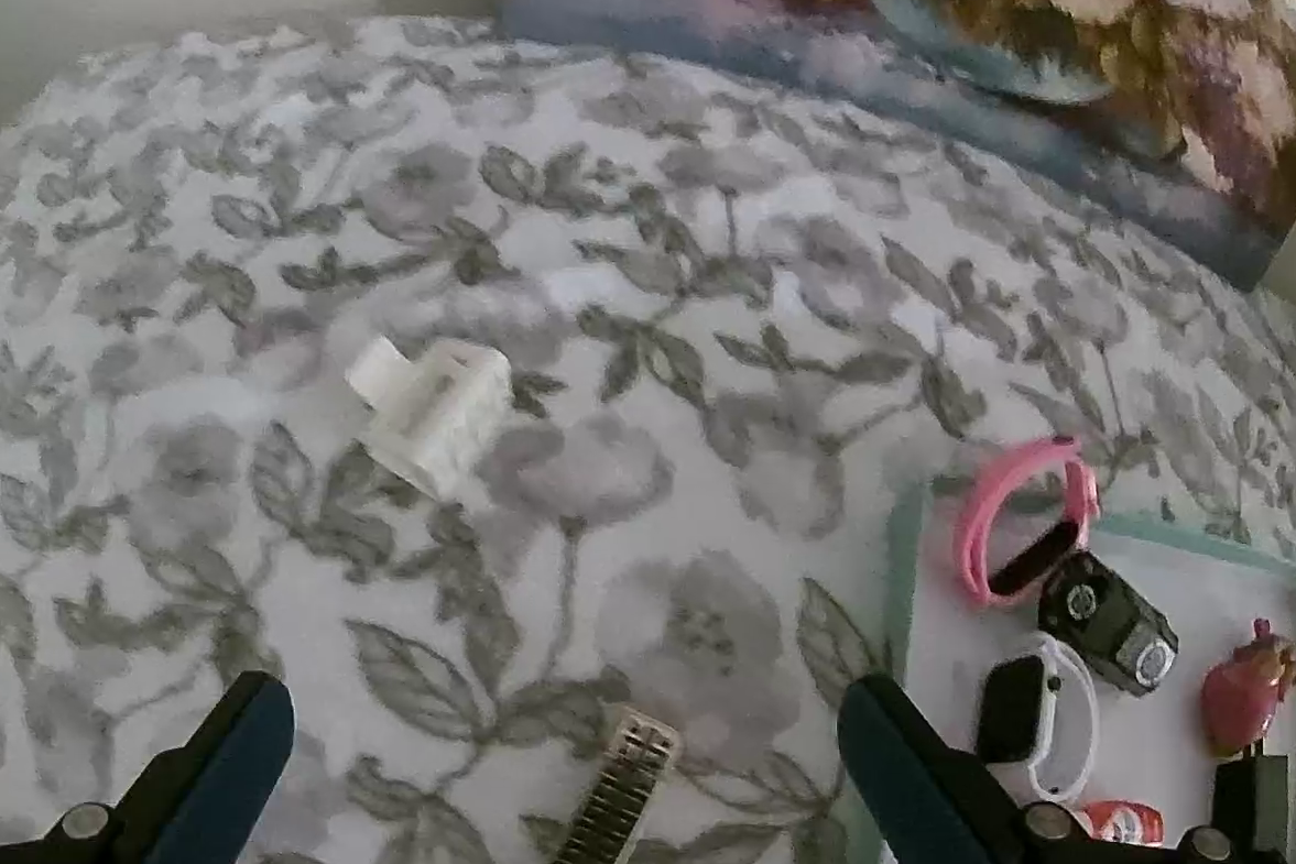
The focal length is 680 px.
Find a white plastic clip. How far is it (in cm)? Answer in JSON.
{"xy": [444, 405], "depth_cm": 22.3}
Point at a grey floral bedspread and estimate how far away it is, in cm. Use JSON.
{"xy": [77, 484], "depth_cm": 24.6}
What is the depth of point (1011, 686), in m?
0.182
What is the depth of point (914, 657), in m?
0.207
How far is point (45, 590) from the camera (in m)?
0.225
